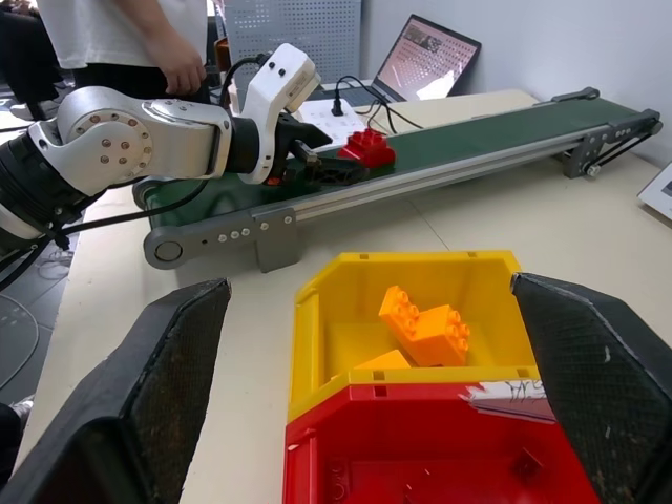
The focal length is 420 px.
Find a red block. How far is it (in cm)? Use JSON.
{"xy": [368, 147], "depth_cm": 42.6}
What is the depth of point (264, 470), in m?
0.278
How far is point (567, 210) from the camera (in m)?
0.539
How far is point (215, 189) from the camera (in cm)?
41.1
